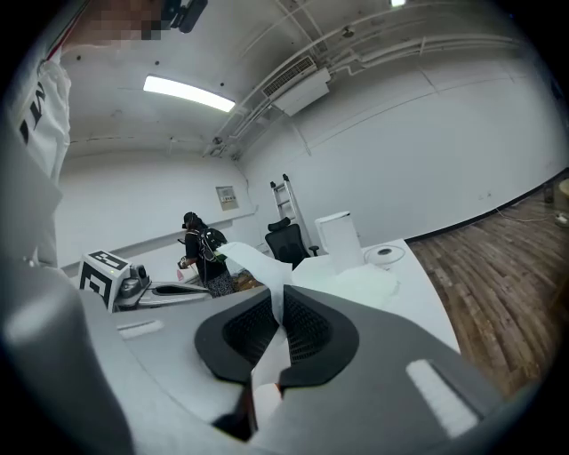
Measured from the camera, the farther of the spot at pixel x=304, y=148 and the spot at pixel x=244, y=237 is the spot at pixel x=244, y=237.
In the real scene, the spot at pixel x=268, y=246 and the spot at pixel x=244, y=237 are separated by 0.68 m, point to point.
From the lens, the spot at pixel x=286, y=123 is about 2.26 m away.
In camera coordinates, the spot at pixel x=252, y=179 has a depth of 3.07 m.
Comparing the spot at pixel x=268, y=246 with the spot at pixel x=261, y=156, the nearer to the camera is the spot at pixel x=261, y=156.
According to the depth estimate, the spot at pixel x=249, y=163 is 2.99 m from the camera.
